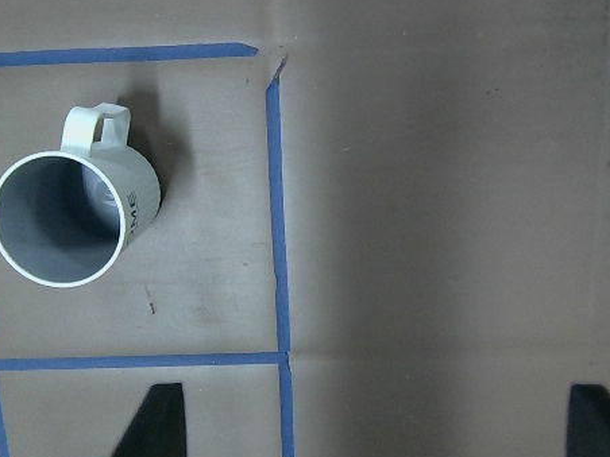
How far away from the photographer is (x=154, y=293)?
19.22 inches

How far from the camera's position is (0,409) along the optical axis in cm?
51.9

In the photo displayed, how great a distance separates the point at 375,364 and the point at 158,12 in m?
0.307

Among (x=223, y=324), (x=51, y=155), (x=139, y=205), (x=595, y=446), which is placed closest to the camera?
(x=595, y=446)

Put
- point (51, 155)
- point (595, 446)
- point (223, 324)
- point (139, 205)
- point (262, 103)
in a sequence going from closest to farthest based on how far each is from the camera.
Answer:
point (595, 446) → point (51, 155) → point (139, 205) → point (262, 103) → point (223, 324)

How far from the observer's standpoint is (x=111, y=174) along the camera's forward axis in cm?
37.9

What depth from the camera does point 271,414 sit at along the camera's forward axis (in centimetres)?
51.1

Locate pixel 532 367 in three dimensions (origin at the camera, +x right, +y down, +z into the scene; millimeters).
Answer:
(178, 108, 494)

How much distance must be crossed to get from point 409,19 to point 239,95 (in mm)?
130

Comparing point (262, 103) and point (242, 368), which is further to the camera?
point (242, 368)

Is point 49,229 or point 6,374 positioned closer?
point 49,229

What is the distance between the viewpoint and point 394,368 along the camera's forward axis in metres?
0.498

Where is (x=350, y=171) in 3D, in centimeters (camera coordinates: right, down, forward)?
(3.3, -4.1, 45.7)

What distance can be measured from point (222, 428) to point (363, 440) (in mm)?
114

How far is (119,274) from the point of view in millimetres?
485

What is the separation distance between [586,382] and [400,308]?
0.526 ft

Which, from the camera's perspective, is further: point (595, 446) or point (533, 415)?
point (533, 415)

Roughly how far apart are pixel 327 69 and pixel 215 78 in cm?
7.9

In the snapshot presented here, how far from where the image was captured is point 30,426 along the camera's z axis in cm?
52.2

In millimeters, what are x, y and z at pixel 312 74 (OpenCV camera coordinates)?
(5, -108, 439)

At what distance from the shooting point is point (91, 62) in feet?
1.453

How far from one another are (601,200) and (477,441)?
8.47 inches

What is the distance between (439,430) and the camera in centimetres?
51.1
